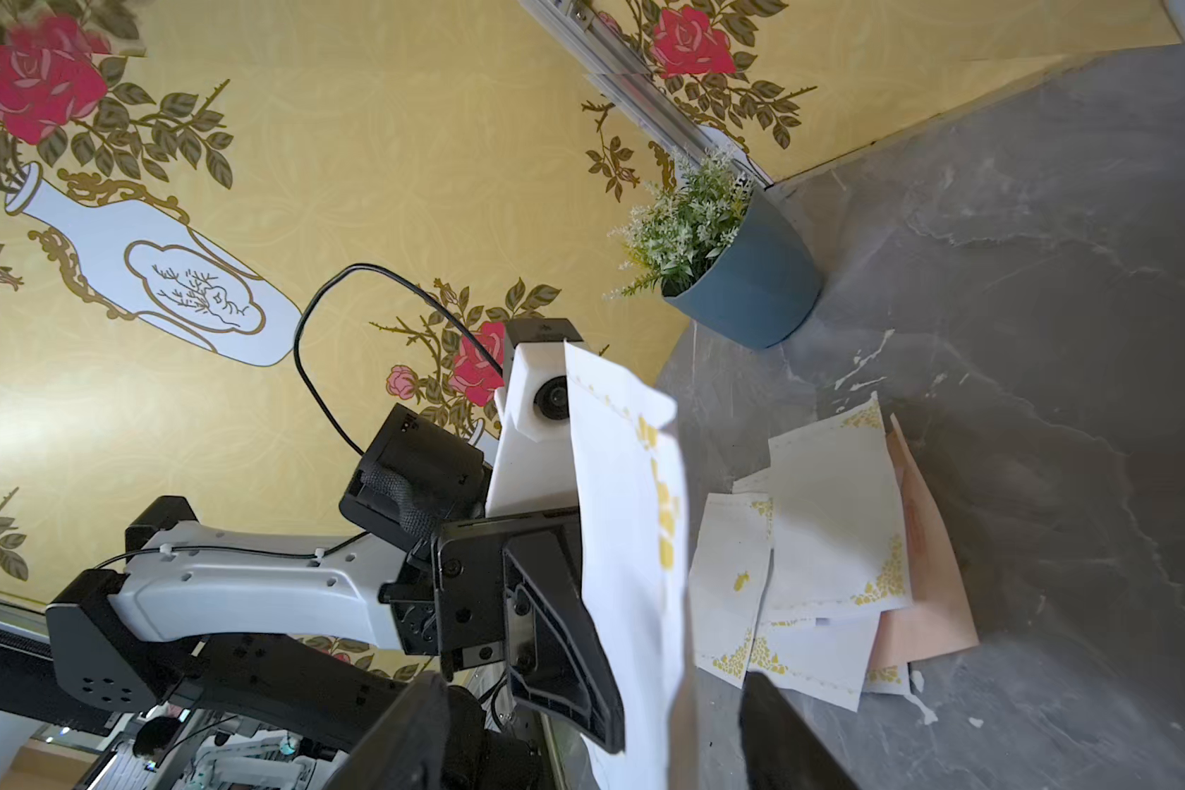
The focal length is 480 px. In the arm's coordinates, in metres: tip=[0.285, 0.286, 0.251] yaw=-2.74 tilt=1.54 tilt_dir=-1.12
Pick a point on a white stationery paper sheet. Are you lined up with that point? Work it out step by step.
White stationery paper sheet: at (731, 556)
Spot straight below the gripper: below the picture
Error right in the picture ≈ -0.086 m
Error up in the picture ≈ 0.258 m
Picture right, in the arm's axes = (cos(yaw), sin(yaw)) = (cos(-2.74), sin(-2.74)) = (-0.920, -0.391)
Picture up, in the arm's axes = (-sin(yaw), cos(yaw)) = (0.391, -0.920)
Move = error right × picture right + error up × picture up = -0.086 × (-0.920, -0.391) + 0.258 × (0.391, -0.920) = (0.180, -0.204) m
Target = tip + move = (0.285, 0.286) + (0.180, -0.204) = (0.465, 0.082) m
Distance to move = √(0.180² + (-0.204)²) = 0.272 m
Lined up (within 0.02 m)? 0.272 ≥ 0.02, so no
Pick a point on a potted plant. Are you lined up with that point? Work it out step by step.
Potted plant: at (713, 245)
Spot straight below the gripper: below the picture
Error right in the picture ≈ 0.079 m
Error up in the picture ≈ 0.417 m
Picture right, in the arm's axes = (cos(yaw), sin(yaw)) = (cos(-2.74), sin(-2.74)) = (-0.920, -0.391)
Picture up, in the arm's axes = (-sin(yaw), cos(yaw)) = (0.391, -0.920)
Move = error right × picture right + error up × picture up = 0.079 × (-0.920, -0.391) + 0.417 × (0.391, -0.920) = (0.090, -0.415) m
Target = tip + move = (0.285, 0.286) + (0.090, -0.415) = (0.375, -0.129) m
Distance to move = √(0.090² + (-0.415)²) = 0.425 m
Lined up (within 0.02 m)? 0.425 ≥ 0.02, so no
